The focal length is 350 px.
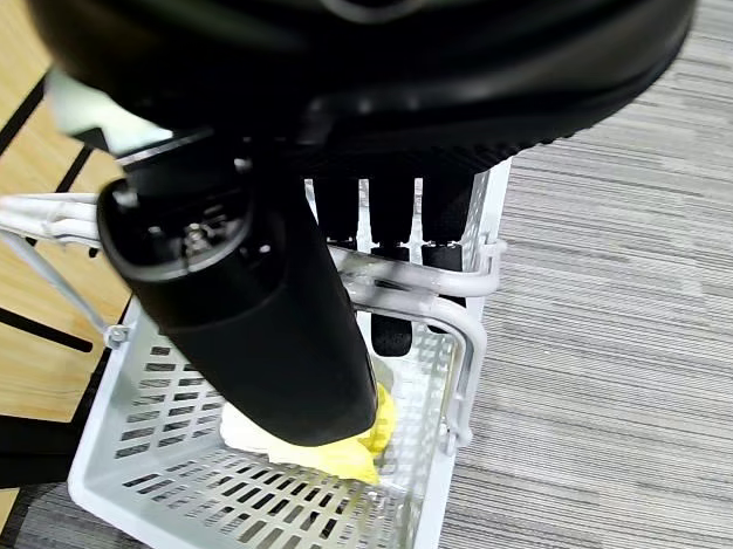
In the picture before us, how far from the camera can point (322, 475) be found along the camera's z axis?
14.91 inches

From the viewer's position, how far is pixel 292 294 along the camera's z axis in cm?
6.4

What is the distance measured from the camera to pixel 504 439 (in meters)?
0.570

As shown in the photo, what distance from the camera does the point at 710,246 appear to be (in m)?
0.736

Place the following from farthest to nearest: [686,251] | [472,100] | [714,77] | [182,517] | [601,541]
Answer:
[714,77] > [686,251] > [601,541] > [182,517] > [472,100]

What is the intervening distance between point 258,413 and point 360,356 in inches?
1.09

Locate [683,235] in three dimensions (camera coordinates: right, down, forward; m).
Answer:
(0.664, -0.081, 0.750)

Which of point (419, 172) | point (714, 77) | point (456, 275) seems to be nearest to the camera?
point (419, 172)

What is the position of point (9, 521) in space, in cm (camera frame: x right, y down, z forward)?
(-53.9, 37.3, 50.1)

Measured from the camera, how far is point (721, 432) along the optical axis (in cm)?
56.6

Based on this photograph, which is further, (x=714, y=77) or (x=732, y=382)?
(x=714, y=77)

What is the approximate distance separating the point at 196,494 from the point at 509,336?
21.70 inches

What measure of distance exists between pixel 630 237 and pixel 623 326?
0.211 meters

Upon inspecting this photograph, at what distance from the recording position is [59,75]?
0.050 metres

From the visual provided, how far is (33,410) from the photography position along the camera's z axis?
1.511 ft

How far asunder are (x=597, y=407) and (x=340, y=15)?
72.0 centimetres

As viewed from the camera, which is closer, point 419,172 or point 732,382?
point 419,172

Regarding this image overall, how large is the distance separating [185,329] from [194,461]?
347mm

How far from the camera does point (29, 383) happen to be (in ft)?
1.491

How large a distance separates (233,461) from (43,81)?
514 millimetres

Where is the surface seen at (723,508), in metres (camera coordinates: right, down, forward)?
(0.543, 0.356, 0.514)

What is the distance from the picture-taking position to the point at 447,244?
0.433ft

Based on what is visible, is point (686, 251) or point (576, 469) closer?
point (576, 469)
